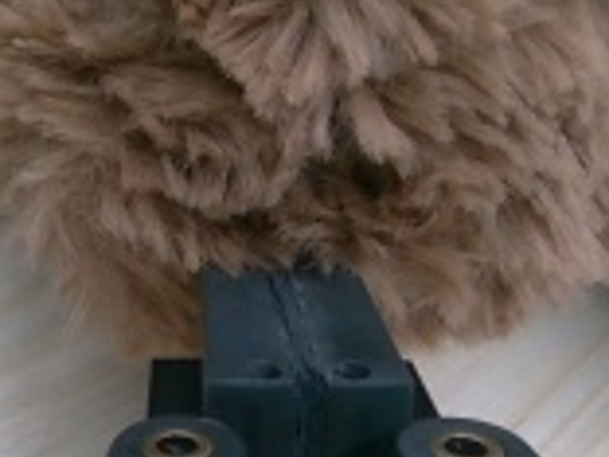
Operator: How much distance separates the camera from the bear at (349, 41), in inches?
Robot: 3.8 in or so.
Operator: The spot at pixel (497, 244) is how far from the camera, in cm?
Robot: Somewhere near 11.8 cm.
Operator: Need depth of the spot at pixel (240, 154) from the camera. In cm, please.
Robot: Somewhere near 10.2 cm.
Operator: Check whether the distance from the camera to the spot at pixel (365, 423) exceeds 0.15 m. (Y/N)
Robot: N
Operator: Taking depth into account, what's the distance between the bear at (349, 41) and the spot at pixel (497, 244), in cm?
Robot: I get 3.8 cm.
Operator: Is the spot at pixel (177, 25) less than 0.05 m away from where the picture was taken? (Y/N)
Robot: N
